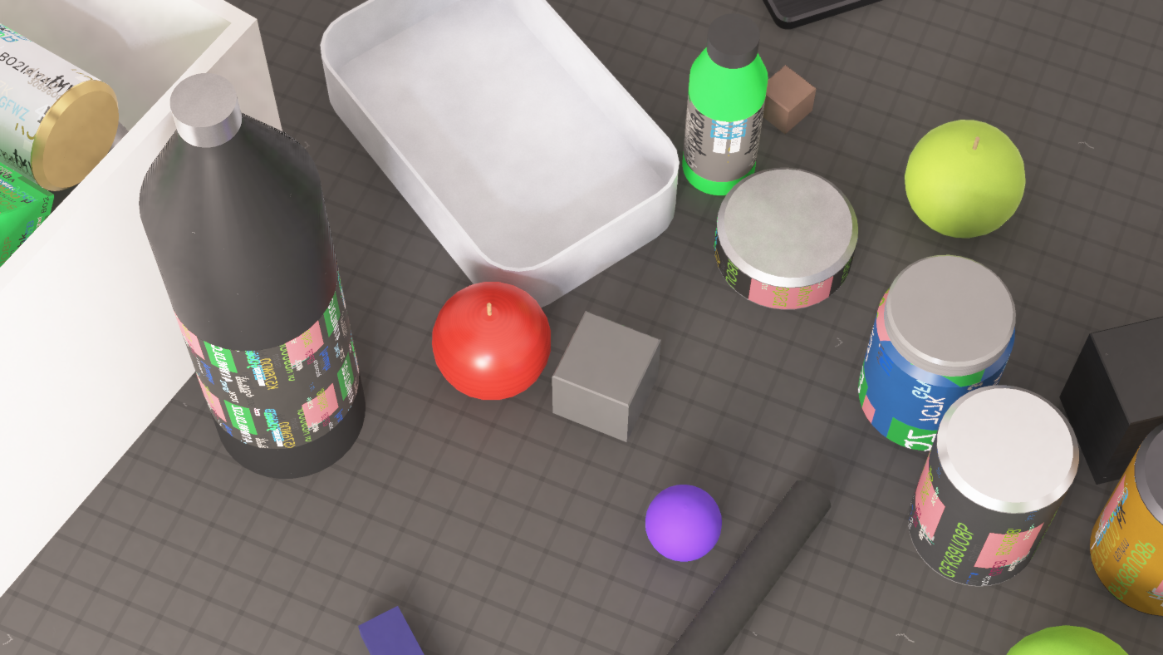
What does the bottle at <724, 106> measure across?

0.045 metres

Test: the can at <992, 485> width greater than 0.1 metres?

no

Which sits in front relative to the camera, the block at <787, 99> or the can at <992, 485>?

the can

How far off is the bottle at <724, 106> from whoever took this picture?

1.144 metres

